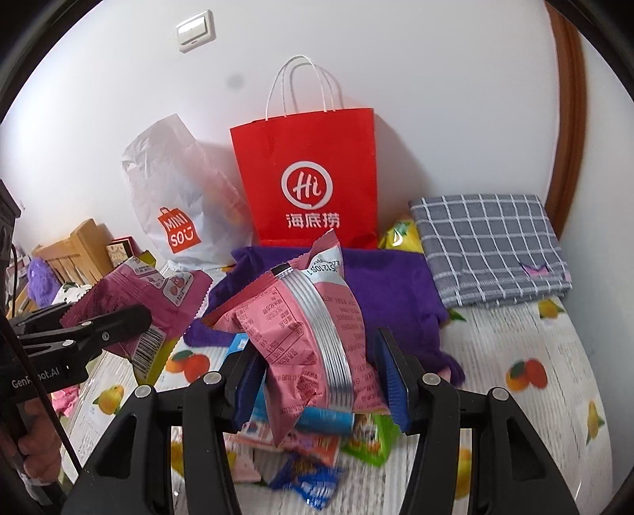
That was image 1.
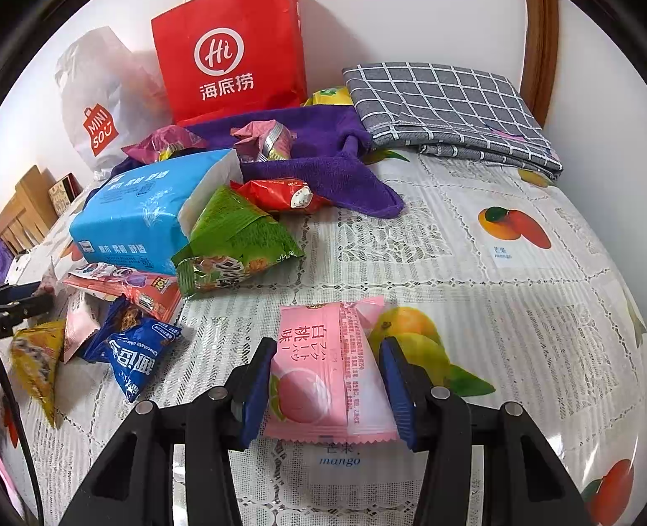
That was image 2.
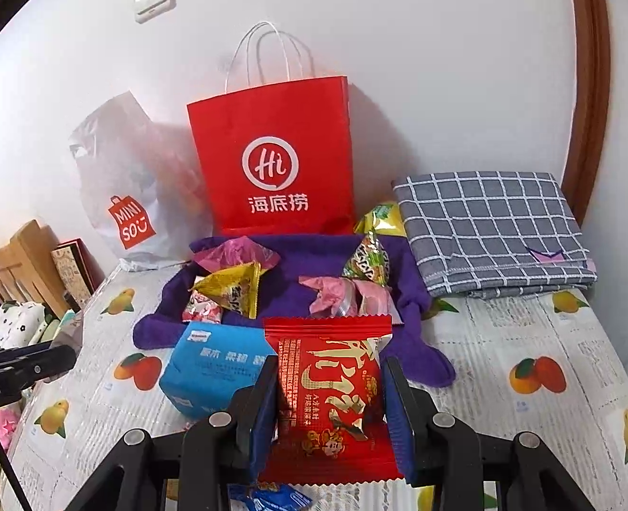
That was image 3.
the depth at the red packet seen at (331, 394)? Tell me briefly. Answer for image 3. Depth: 9.4 centimetres.
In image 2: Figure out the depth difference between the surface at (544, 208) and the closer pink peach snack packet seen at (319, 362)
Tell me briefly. Looks like 10.6 centimetres.
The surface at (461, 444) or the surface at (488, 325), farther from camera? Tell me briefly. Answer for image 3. I think the surface at (488, 325).
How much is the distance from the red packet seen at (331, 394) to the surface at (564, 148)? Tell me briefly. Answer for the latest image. They're about 65.0 centimetres apart.
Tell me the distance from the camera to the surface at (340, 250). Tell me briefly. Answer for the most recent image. I'd say 45.2 centimetres.
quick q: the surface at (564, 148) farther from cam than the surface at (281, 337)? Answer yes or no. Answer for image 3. yes
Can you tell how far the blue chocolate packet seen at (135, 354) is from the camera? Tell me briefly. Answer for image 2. 10.6 centimetres, roughly.
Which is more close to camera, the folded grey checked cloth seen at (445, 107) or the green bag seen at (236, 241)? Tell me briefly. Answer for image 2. Looks like the green bag.
